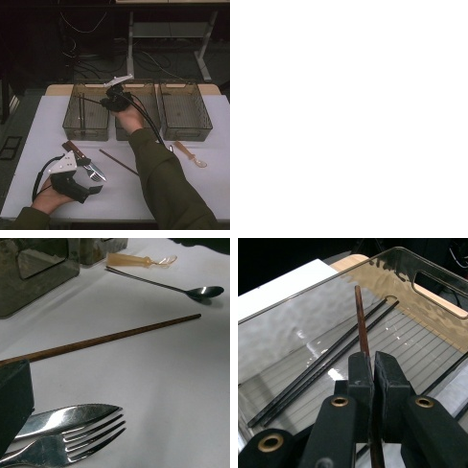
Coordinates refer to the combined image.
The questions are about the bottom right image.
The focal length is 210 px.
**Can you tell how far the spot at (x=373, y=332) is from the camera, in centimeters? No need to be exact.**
27 centimeters.

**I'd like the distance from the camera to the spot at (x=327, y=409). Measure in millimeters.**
66 millimeters.

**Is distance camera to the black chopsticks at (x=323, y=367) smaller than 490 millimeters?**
Yes.

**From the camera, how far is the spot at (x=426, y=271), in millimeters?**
250 millimeters.

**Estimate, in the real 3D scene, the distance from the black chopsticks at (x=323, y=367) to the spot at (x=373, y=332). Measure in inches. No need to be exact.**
3 inches.

